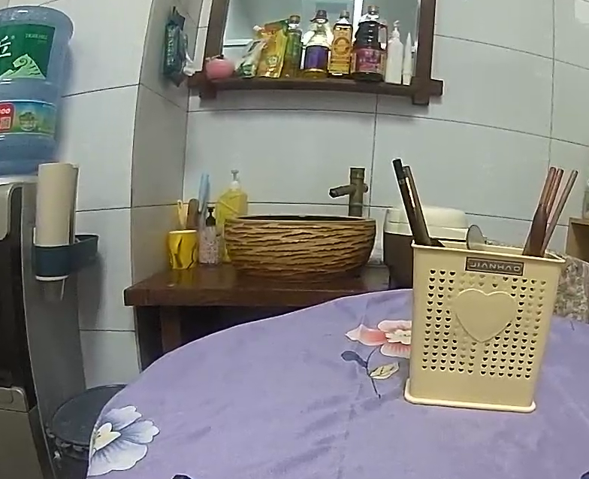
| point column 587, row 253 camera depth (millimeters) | 1367 |
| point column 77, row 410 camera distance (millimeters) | 923 |
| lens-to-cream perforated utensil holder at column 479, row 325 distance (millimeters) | 389 |
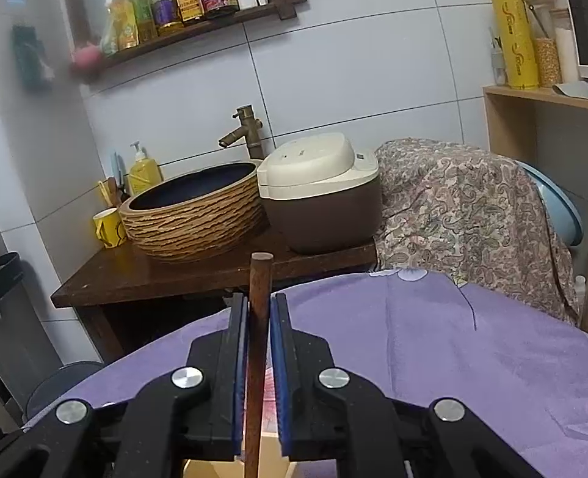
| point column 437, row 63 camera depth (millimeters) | 992 |
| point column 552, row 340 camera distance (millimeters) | 344 |
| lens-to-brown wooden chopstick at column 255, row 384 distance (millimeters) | 118 |
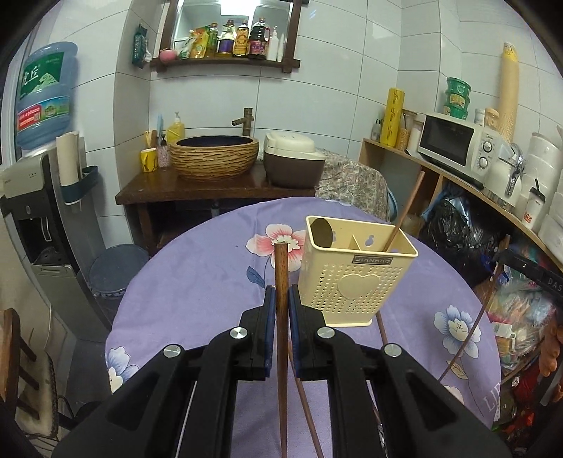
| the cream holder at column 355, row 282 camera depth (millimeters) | 252 |
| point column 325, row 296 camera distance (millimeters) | 268 |
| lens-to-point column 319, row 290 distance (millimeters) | 262 |
